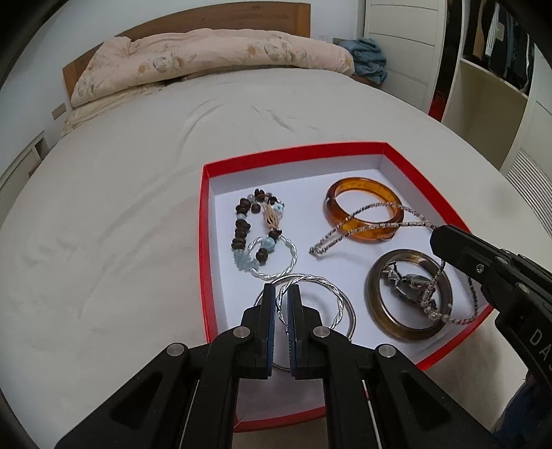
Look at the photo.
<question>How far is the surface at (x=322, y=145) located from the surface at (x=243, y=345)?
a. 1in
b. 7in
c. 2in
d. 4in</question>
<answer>b. 7in</answer>
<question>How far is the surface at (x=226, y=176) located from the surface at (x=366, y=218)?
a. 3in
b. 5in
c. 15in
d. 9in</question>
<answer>b. 5in</answer>
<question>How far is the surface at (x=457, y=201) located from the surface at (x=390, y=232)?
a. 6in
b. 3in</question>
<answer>a. 6in</answer>
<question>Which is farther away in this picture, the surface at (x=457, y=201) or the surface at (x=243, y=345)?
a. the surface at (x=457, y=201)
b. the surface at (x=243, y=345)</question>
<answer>a. the surface at (x=457, y=201)</answer>
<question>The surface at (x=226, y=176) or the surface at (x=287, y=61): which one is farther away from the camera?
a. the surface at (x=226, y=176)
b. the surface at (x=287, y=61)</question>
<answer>b. the surface at (x=287, y=61)</answer>
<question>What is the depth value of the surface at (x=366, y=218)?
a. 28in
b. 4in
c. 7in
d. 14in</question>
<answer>c. 7in</answer>
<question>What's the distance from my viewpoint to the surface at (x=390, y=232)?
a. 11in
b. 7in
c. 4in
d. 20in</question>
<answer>b. 7in</answer>
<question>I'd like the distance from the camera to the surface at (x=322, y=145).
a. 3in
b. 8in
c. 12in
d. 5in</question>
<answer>b. 8in</answer>
